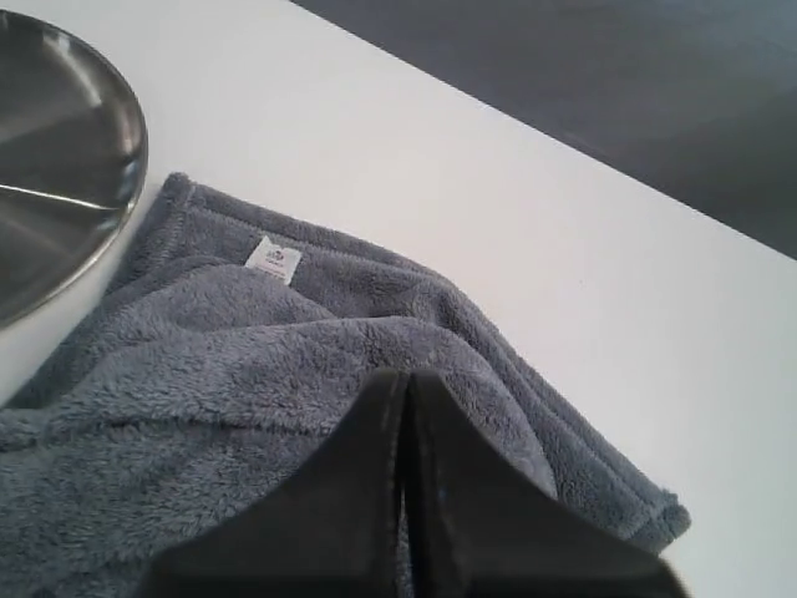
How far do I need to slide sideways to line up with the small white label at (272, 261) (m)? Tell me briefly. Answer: 0.075 meters to the left, approximately.
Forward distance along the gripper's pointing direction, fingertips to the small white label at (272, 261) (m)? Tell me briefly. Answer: About 0.255 meters along the axis.
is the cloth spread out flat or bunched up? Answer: bunched up and loosely folded
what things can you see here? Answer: grey cloth, round metal dish, white surface, dark gripper
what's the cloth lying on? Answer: the cloth is lying on a white surface.
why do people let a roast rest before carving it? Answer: resting helps the meat hold on to its juices when it's cut.
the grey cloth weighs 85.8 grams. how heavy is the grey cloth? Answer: the grey cloth weighs 85.8 grams.
